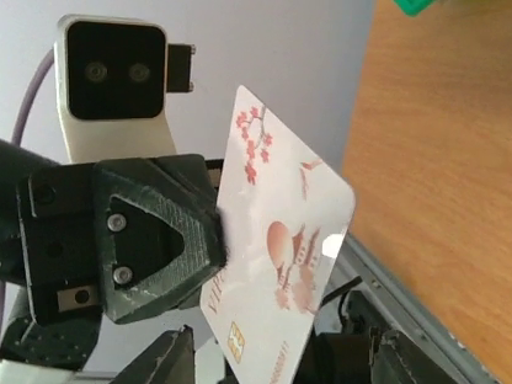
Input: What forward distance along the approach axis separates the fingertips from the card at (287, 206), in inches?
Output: Still 1.2 in.
